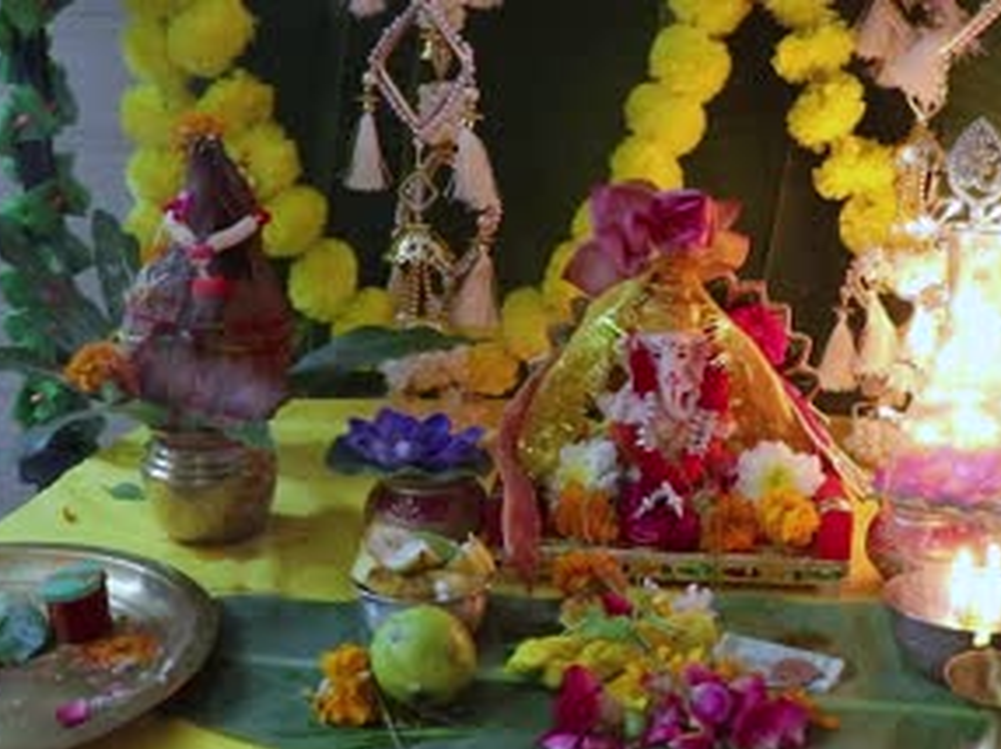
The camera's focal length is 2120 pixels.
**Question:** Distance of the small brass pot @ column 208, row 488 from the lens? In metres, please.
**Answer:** 1.4 metres

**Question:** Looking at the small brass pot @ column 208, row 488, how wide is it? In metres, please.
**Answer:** 0.1 metres

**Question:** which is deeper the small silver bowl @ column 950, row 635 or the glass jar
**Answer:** The glass jar

